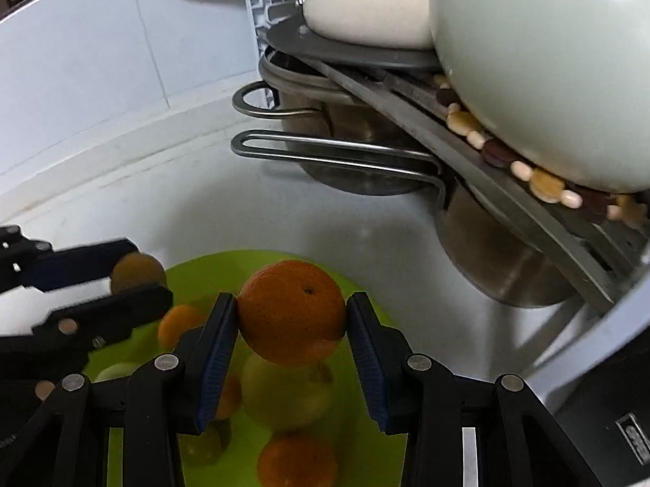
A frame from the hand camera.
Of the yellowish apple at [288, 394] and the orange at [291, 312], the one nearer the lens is the orange.
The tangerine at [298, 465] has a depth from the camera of 11.8 centimetres.
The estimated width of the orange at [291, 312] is 3.8 centimetres.
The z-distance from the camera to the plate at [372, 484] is 12.2 centimetres.
